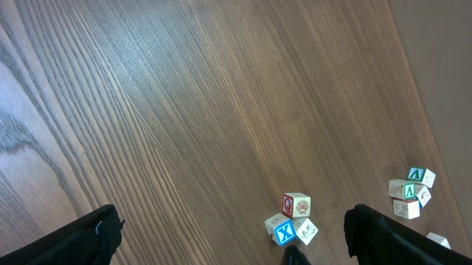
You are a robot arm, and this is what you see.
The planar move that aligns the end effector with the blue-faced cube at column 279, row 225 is 0.062 m to the right and 0.196 m down.
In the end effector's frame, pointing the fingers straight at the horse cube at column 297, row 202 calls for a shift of 0.090 m to the right and 0.173 m down.
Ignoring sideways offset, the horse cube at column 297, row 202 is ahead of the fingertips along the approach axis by 0.199 m.
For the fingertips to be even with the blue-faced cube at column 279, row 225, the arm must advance 0.177 m.
